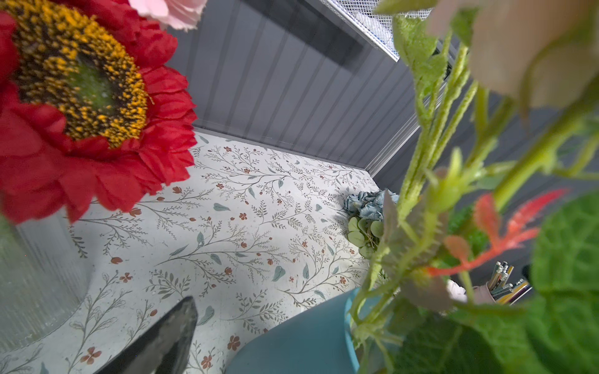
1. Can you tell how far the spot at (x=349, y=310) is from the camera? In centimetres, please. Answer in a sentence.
The estimated depth of the spot at (x=349, y=310) from the camera is 13.0 cm.
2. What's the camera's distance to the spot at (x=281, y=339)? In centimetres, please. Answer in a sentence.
The spot at (x=281, y=339) sits 18.1 cm from the camera.
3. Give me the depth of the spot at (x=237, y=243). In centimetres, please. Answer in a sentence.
The spot at (x=237, y=243) has a depth from the camera of 37.8 cm.
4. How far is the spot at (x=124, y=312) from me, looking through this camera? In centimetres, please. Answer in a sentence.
The photo places the spot at (x=124, y=312) at a depth of 24.6 cm.
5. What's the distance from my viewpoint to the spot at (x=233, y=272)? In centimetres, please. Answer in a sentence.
Relative to the camera, the spot at (x=233, y=272) sits at a depth of 34.0 cm.
